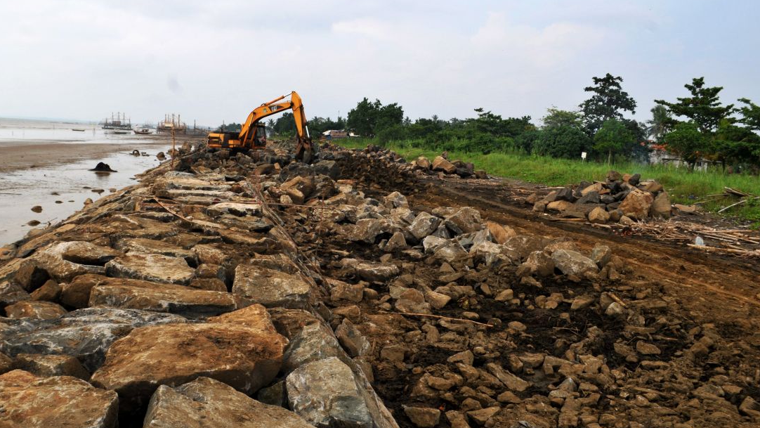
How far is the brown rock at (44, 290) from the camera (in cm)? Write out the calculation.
Edges: (30, 293), (60, 293)
Actual size ~ 19.9 cm
Size in pixels = 60 - 30 = 30 px
Focal length ~ 480 px
Distance = focal length * actual size / size in pixels = 480 * 19.9 / 30 = 318.4 cm
